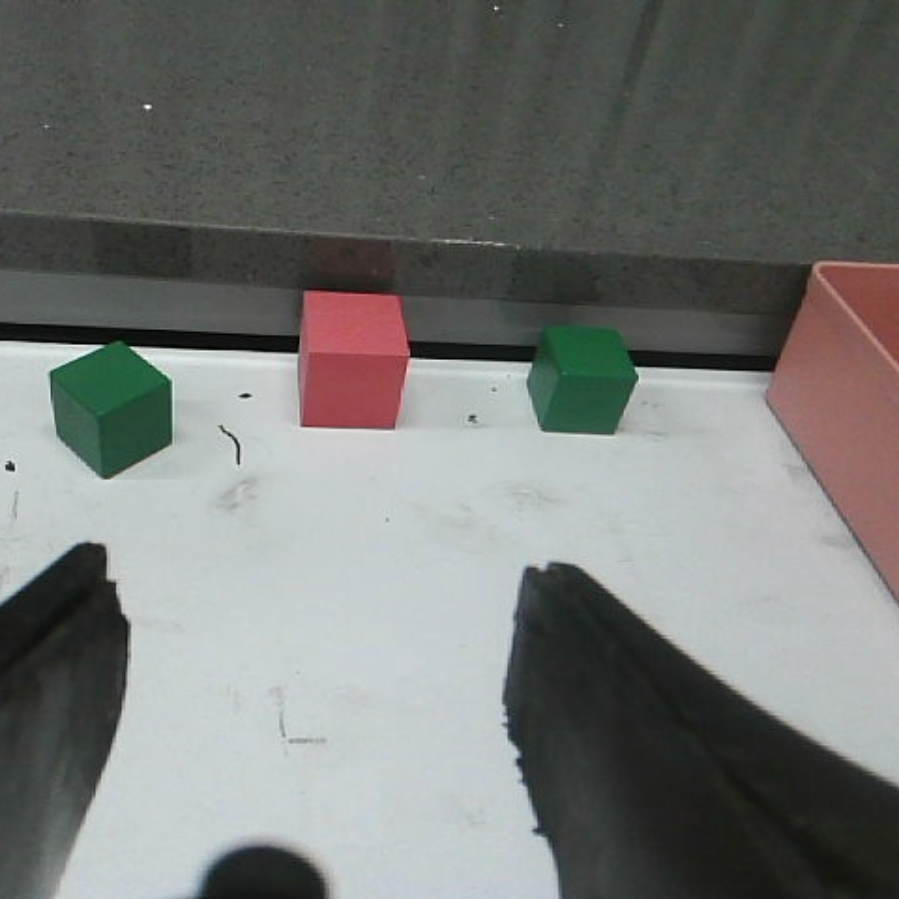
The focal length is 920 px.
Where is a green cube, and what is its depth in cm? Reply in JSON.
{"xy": [113, 397], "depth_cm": 49.4}
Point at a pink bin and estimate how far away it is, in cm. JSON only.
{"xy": [853, 383], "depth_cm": 53.5}
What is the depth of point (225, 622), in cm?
45.4
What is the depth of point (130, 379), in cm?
50.6
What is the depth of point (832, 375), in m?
0.555
